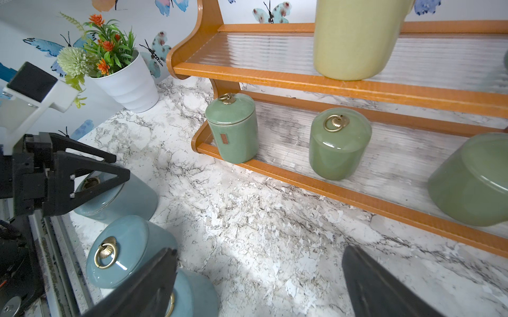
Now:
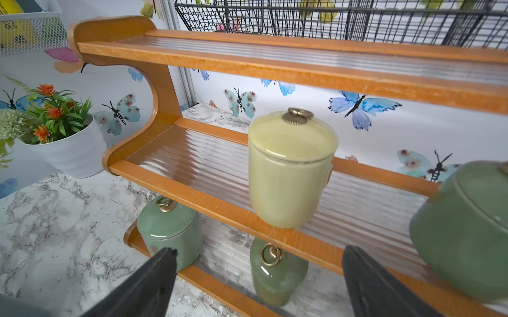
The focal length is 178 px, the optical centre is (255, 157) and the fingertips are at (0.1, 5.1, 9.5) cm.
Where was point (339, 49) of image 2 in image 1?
out of view
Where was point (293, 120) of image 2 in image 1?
out of view
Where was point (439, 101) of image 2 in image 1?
out of view
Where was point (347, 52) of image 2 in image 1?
out of view
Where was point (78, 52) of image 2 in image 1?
out of view
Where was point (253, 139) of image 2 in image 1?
out of view
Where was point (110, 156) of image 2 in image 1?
[172, 57]
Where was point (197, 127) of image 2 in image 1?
[241, 29]
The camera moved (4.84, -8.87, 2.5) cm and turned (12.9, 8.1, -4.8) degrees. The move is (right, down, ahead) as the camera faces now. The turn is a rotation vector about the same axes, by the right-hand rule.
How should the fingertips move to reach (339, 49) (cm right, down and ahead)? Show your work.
Same point in image 1: out of view, so can't triangulate
Depth by eye ≈ 17.1 cm
Right of the camera ≈ 8.1 cm
Down from the camera ≈ -9.7 cm
Offset = (right, down, depth) - fingertips = (8.1, -9.7, 17.1) - (0.1, 5.1, 9.5) = (8.0, -14.8, 7.6) cm
Between the fingers? no
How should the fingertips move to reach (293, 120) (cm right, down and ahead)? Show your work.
Same point in image 1: out of view, so can't triangulate
Depth by eye ≈ 15.0 cm
Right of the camera ≈ 3.2 cm
Down from the camera ≈ -2.9 cm
Offset = (right, down, depth) - fingertips = (3.2, -2.9, 15.0) - (0.1, 5.1, 9.5) = (3.1, -8.0, 5.5) cm
Between the fingers? no
